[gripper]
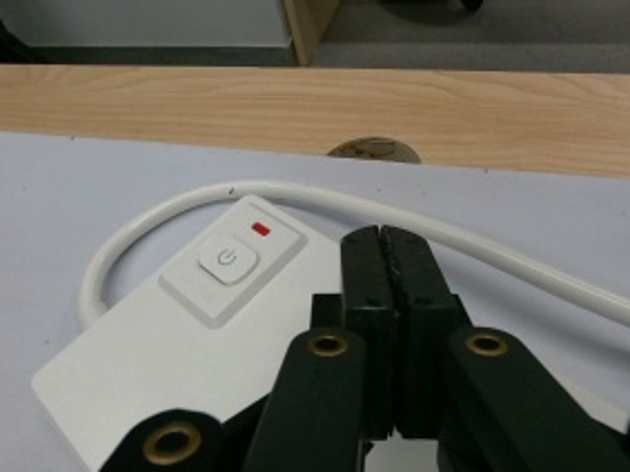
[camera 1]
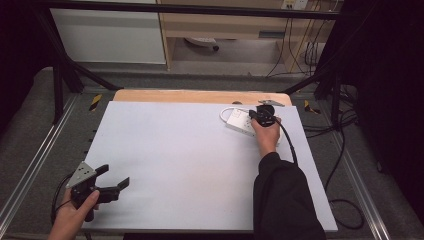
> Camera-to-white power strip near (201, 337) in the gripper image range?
Estimated at 12.9 centimeters.
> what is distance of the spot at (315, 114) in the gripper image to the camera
26.4 centimeters.
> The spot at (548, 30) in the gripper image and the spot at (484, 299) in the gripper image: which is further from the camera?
The spot at (548, 30) in the gripper image is more distant.
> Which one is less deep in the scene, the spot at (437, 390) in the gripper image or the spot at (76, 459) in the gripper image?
The spot at (437, 390) in the gripper image is the nearer one.
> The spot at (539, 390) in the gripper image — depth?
5.9 centimeters or so.
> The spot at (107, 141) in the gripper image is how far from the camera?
It's 24.1 centimeters away.
